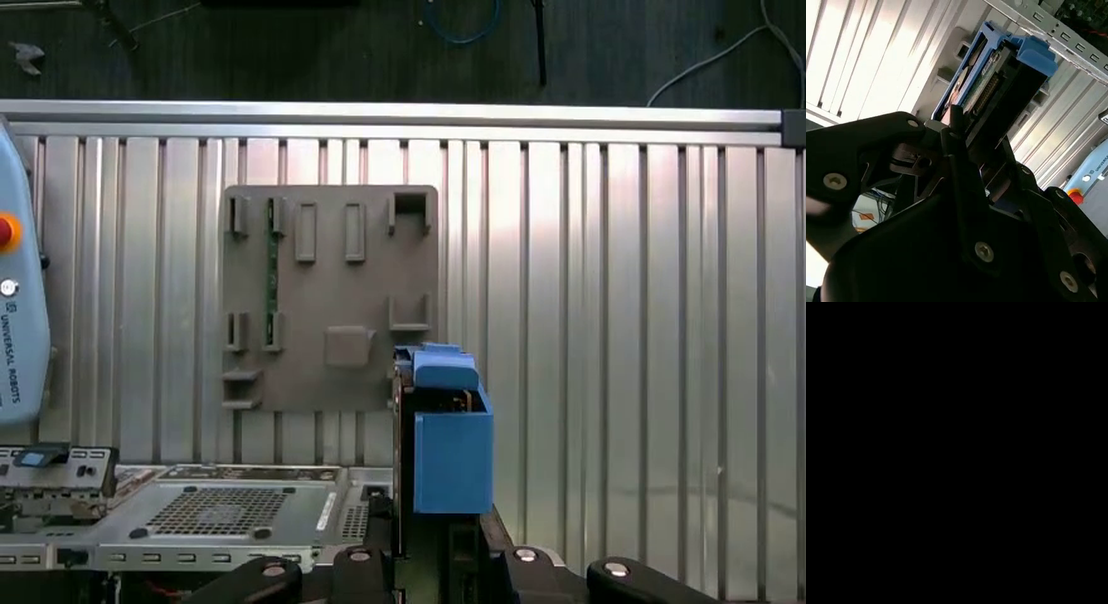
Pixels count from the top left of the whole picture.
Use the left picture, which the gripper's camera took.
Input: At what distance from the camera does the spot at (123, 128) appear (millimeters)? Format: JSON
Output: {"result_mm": 484}
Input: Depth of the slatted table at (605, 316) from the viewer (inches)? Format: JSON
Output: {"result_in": 19.3}
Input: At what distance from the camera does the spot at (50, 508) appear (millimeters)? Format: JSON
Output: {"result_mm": 354}
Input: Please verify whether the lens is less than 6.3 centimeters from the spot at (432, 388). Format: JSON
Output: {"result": false}
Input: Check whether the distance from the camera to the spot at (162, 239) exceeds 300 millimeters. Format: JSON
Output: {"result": true}
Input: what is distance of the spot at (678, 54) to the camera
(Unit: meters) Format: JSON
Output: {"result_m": 1.337}
